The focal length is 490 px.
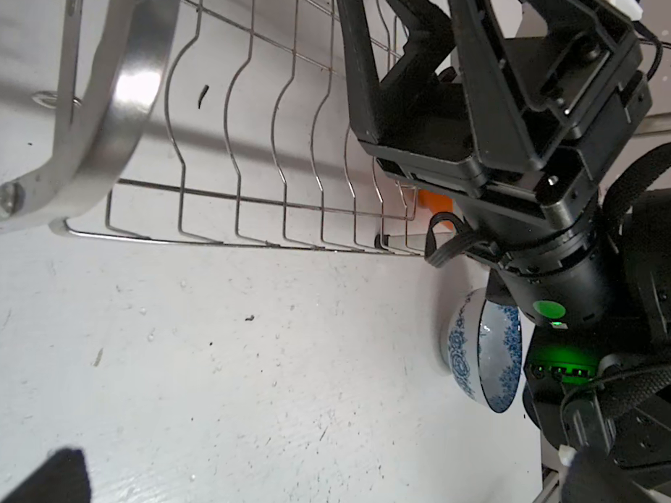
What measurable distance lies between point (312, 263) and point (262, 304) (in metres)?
0.06

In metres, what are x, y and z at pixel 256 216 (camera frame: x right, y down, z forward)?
(-0.053, -0.023, 0.324)

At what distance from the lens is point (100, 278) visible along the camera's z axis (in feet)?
0.80

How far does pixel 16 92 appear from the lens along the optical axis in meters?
0.21

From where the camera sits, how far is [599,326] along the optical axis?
0.25 metres

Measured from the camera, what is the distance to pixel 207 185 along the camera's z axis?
0.958 feet

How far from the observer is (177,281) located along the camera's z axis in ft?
0.92

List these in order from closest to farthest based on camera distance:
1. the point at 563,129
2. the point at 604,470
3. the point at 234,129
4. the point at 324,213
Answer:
1. the point at 604,470
2. the point at 563,129
3. the point at 234,129
4. the point at 324,213

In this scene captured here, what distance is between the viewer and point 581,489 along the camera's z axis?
0.311 ft

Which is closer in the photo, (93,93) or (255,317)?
(93,93)

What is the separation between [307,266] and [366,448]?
16.0cm

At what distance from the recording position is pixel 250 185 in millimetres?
319

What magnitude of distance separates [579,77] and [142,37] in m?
0.14

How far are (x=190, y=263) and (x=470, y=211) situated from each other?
162 millimetres

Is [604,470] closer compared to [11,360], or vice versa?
[604,470]

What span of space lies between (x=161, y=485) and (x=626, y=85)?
0.28m

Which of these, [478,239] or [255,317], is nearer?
[478,239]

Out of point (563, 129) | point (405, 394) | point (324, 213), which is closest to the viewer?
point (563, 129)

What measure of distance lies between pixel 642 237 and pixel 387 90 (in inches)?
4.94

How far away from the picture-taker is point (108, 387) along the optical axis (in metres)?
0.25

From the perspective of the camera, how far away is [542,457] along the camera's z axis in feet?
2.62

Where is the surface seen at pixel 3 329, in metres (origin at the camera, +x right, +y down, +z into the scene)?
(-0.144, 0.030, 0.212)

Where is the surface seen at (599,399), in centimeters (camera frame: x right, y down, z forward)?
(12.5, 6.4, 24.5)
